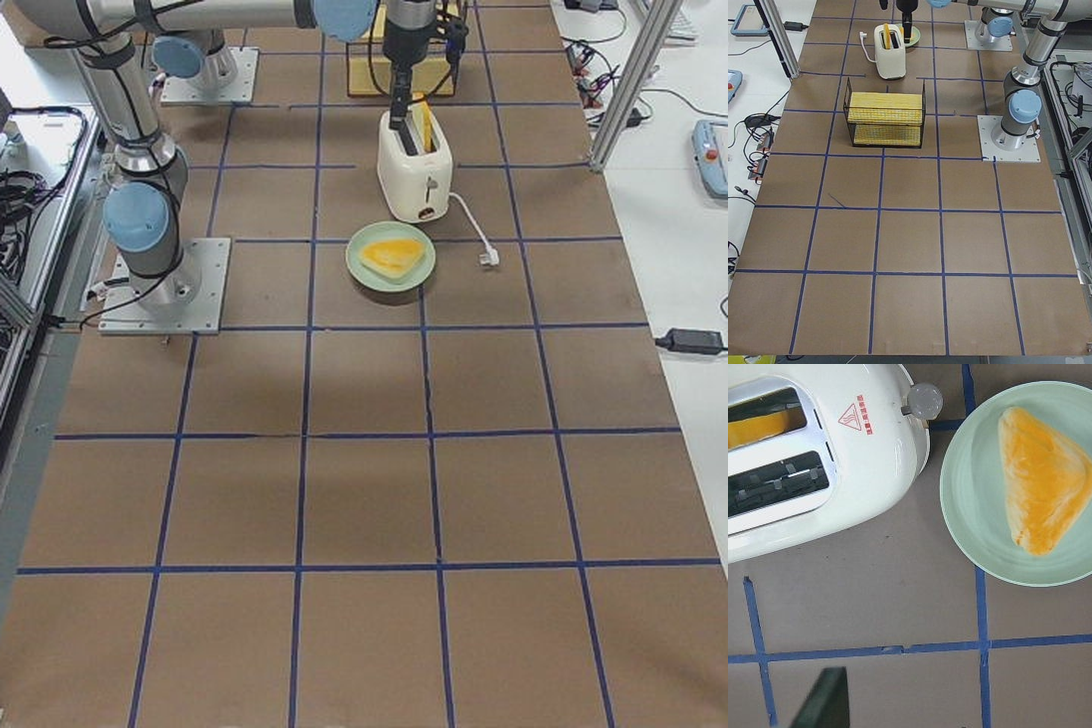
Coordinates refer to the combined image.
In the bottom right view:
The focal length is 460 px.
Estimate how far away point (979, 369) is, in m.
0.438
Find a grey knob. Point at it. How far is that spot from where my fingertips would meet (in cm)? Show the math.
Where the fingertips would meet: at (985, 677), depth: about 16.0 cm
Grey knob: at (924, 397), depth: about 31.1 cm
Ahead = object depth - fingertip depth = 31.1 - 16.0 = 15.1 cm
Right of the fingertips: about -3.1 cm
Down from the fingertips: about -13.2 cm
Total distance = sqrt(ahead^2 + right^2 + down^2) = sqrt(15.1^2 + (-3.1)^2 + (-13.2)^2) = 20.3 cm
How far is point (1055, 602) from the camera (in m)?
0.490
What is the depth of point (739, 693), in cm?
51.7
